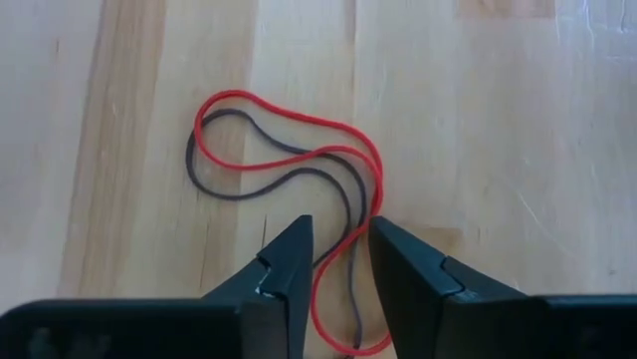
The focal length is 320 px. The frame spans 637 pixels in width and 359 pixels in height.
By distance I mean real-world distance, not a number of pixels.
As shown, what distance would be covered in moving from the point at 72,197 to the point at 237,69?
3.62 inches

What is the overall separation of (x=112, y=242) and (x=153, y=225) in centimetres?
1.9

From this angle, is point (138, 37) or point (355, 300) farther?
point (138, 37)

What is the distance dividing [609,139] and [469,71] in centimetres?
6.1

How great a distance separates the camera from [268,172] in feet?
0.446

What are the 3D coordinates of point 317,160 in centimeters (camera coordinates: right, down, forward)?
(0.0, -0.8, 13.5)

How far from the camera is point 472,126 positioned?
5.27 inches

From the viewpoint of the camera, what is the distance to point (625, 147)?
0.128 meters

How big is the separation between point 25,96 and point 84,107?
31mm

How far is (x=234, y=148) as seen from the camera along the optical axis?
0.139 m

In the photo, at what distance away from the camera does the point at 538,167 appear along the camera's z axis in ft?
0.423

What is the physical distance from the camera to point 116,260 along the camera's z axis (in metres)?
0.133

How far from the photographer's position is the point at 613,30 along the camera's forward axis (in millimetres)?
138

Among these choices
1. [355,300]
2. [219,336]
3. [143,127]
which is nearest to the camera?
[219,336]

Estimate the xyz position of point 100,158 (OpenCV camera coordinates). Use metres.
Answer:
(-0.096, -0.009, 0.143)

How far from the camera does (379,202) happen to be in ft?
0.425
